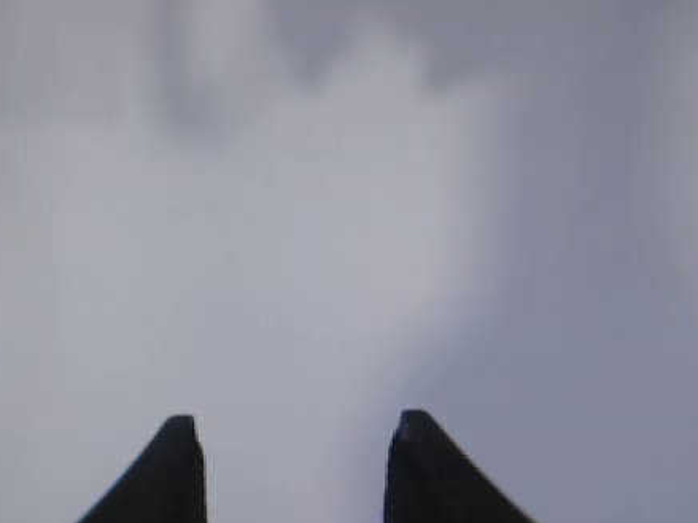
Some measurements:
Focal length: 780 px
The spot at <689, 121> — depth?
[A] 12 centimeters
[B] 22 centimeters
B
What is the depth value of the spot at <639, 24>?
[A] 68 centimeters
[B] 21 centimeters
[C] 121 centimeters
[D] 38 centimeters
B
Given 10 centimeters, is the spot at <120, 54> nearer the camera than that?
[A] No
[B] Yes
A
Please tell me the depth of the spot at <584, 317> as seen from the camera.
[A] 6 centimeters
[B] 24 centimeters
[C] 12 centimeters
[D] 3 centimeters
B
I need the actual distance from the spot at <120, 54> to the spot at <86, 38>, not the on-screen one. [centimetres] Roughly is fine.
1 centimeter
What distance separates the spot at <201, 391> from the camera?
[A] 8 centimeters
[B] 27 centimeters
[C] 15 centimeters
B
Is the spot at <3, 396> nearer the camera than the spot at <86, 38>, or is it the reverse?
[A] the spot at <86, 38>
[B] the spot at <3, 396>
A
How far off is the spot at <689, 121> from the spot at <201, 391>?
[A] 17 centimeters
[B] 35 centimeters
A
